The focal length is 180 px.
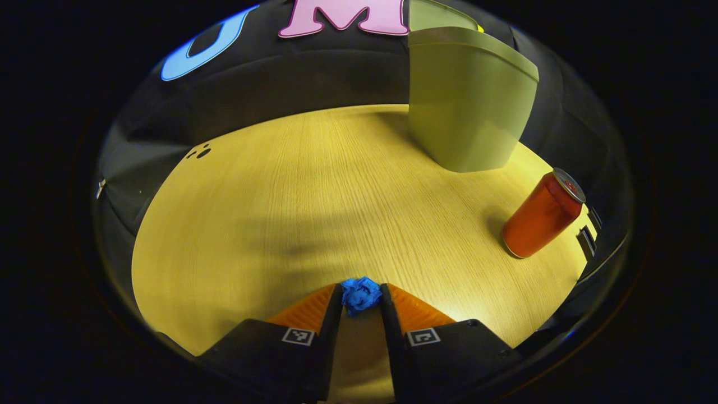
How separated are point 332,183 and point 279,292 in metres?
0.176

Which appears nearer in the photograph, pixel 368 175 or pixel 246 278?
pixel 246 278

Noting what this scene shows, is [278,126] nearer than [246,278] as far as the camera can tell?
No

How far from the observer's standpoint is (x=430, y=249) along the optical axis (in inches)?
7.01

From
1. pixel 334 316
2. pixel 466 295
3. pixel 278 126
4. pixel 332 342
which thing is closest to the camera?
pixel 332 342

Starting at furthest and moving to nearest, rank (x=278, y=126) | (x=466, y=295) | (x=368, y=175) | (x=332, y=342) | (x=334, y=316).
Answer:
(x=278, y=126) > (x=368, y=175) > (x=466, y=295) > (x=334, y=316) > (x=332, y=342)

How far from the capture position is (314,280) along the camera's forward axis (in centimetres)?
15.7

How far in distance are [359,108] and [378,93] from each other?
8.5 cm

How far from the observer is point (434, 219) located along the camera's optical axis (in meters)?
0.205

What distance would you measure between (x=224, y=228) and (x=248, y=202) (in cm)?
5.7

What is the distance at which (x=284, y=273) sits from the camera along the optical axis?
6.30 inches

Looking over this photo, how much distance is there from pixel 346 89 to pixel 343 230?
49.8cm

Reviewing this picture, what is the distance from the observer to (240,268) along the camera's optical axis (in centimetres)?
16.0

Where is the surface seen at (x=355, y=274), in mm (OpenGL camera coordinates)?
(-4, -73, -161)

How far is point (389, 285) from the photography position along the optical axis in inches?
5.38

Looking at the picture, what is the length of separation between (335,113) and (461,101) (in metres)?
0.394

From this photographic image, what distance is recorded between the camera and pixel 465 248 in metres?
0.175

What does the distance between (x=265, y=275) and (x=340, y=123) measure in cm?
41.3

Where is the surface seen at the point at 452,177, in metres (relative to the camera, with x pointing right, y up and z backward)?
(0.150, 0.054, -0.260)

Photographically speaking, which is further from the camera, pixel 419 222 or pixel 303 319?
pixel 419 222

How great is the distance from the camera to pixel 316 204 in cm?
22.5

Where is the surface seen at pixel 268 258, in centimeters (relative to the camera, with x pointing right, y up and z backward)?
(-9.9, -6.4, -17.1)

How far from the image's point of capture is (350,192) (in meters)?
0.239
